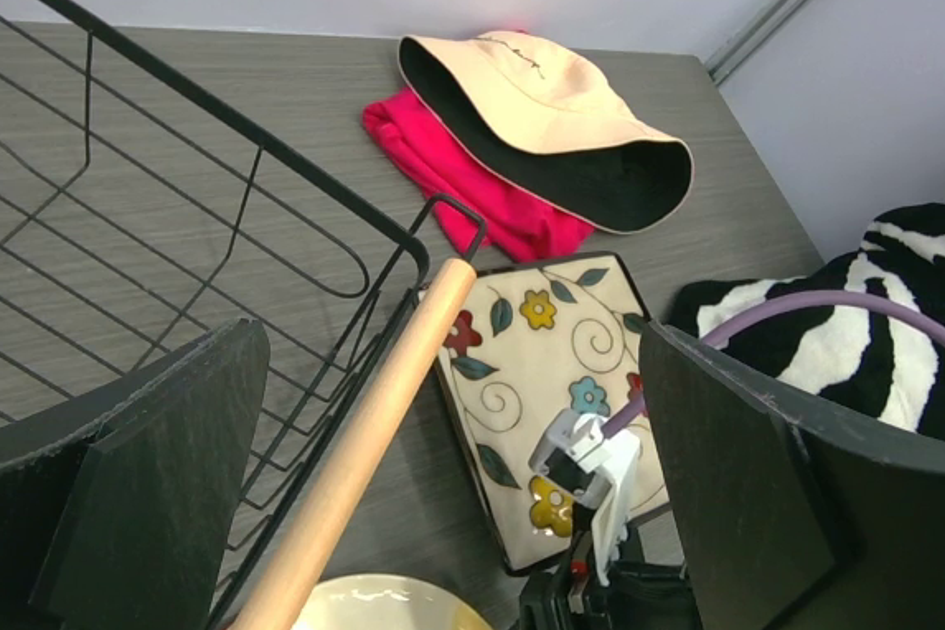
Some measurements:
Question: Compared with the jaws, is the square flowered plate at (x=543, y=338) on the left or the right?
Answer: Hmm, right.

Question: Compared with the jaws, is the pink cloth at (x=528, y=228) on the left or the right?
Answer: Hmm, right.

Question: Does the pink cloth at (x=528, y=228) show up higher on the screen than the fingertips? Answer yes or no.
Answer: Yes.

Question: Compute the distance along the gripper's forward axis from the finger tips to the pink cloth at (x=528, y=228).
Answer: Estimated 30.9 cm.

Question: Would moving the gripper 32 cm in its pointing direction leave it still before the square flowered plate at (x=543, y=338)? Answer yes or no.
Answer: no

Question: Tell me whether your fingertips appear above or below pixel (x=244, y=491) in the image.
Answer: The fingertips appear above pixel (x=244, y=491) in the image.

